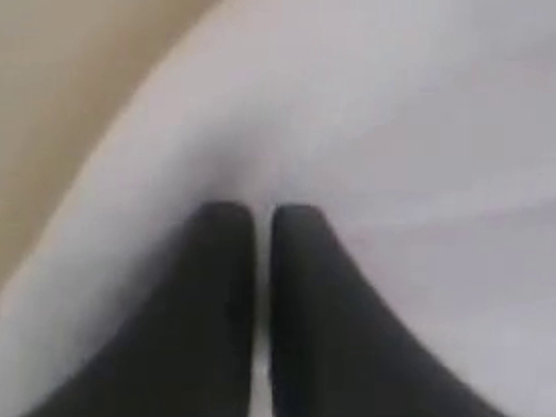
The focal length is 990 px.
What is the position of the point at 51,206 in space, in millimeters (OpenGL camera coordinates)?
(-24, 0, -106)

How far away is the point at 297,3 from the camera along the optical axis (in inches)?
4.59

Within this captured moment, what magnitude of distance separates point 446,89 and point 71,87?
0.053 metres

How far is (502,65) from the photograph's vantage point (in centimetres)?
13.4

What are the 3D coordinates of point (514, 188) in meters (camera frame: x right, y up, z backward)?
(0.034, 0.003, -0.143)

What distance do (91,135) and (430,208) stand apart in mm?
53

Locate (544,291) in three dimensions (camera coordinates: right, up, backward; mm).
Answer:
(40, -12, -153)

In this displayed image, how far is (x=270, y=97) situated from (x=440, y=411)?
0.053 m

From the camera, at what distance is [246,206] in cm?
12.4

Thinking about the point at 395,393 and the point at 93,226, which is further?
the point at 93,226

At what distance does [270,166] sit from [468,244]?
0.117ft

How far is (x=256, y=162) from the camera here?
0.124m

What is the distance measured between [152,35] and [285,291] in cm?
3.1

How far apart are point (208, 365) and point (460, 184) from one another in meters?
0.065

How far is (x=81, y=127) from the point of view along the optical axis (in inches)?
4.14

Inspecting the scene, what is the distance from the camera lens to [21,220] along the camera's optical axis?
10.5 cm

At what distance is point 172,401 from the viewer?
0.255ft

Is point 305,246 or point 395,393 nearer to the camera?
point 395,393

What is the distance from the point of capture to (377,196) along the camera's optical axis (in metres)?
0.135

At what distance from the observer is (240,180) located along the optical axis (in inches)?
4.88

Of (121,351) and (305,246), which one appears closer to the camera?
(121,351)
